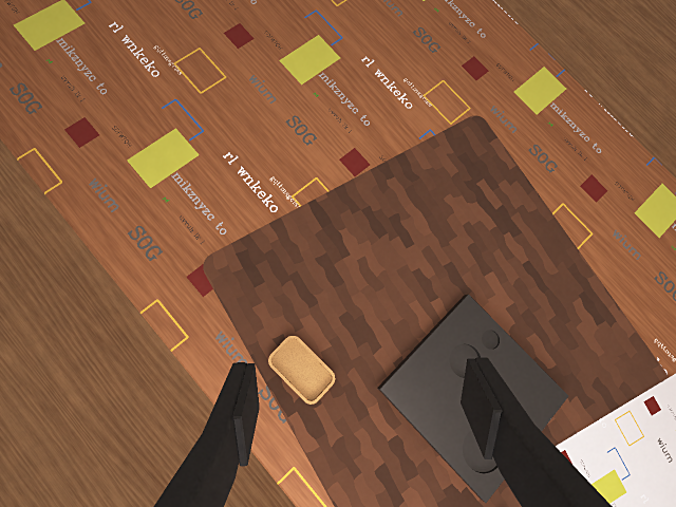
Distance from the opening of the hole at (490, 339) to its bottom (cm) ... 0.3 cm
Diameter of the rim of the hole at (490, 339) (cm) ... 2.2 cm
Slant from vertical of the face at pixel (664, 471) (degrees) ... 90 degrees
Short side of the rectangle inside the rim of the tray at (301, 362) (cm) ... 3.7 cm
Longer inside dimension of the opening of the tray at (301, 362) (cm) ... 6.7 cm
